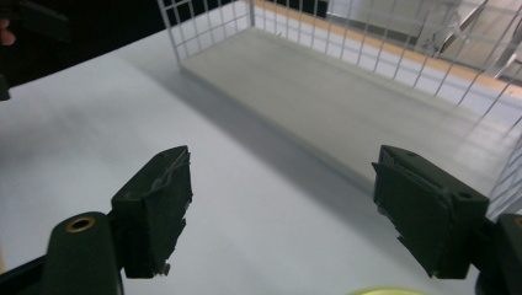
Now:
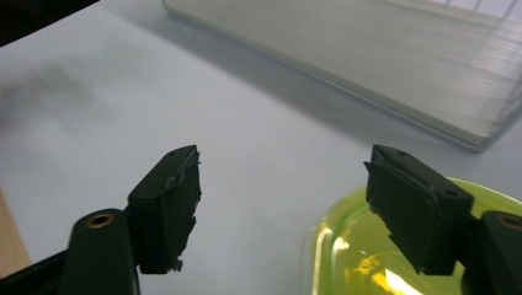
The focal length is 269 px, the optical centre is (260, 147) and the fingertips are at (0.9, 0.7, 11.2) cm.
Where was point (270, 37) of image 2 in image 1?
[273, 108]
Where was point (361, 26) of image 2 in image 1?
[358, 107]
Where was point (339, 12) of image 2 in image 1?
[338, 91]
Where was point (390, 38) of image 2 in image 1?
[384, 123]
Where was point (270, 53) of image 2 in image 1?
[271, 124]
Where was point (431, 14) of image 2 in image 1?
[421, 103]
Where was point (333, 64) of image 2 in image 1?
[329, 144]
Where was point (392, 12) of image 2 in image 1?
[386, 97]
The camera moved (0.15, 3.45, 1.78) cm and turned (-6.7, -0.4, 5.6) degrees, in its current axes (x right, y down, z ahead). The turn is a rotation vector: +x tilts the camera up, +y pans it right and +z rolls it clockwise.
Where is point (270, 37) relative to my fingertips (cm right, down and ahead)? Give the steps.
Match in image 1: (273, 108)
Lens distortion: small
Corrected for the turn = (273, 108) rotated by (6.7, 0.4, -5.6) degrees = (270, 74)
Shift in y = 74 - 37 = 37 px
Pixels from centre = 74 - 147 = -73 px
Depth = (focal length · move down - pixels from centre · move ahead) / shift = (269 · 3.45 - (-73) · 1.78) / 37 = (928.05 - (-129.94)) / 37 = 1057.99 / 37 = 28.6 cm
Right of the camera = (x - centre x) · depth / focal length = (270 - 260) · 28.6 / 269 = 1.1 cm
Down from the camera = (y - centre y) · depth / focal length = (37 - 147) · 28.6 / 269 = -11.7 cm
Offset = (right, down, depth) - fingertips = (1.1, -11.7, 28.6) - (0.9, 0.7, 11.2) = (0.2, -12.4, 17.4) cm
Would closing now pinch that exact spot? no
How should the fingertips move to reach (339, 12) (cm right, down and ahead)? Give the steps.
Match in image 1: (338, 91)
Lens distortion: small
Corrected for the turn = (338, 91) rotated by (6.7, 0.4, -5.6) degrees = (335, 49)
Shift in y = 49 - 12 = 37 px
Pixels from centre = 49 - 147 = -98 px
Depth = (focal length · move down - pixels from centre · move ahead) / shift = (269 · 3.45 - (-98) · 1.78) / 37 = (928.05 - (-174.44)) / 37 = 1102.49 / 37 = 29.8 cm
Right of the camera = (x - centre x) · depth / focal length = (339 - 260) · 29.8 / 269 = 8.8 cm
Down from the camera = (y - centre y) · depth / focal length = (12 - 147) · 29.8 / 269 = -15.0 cm
Offset = (right, down, depth) - fingertips = (8.8, -15.0, 29.8) - (0.9, 0.7, 11.2) = (7.9, -15.7, 18.6) cm
Would closing now pinch that exact spot? no
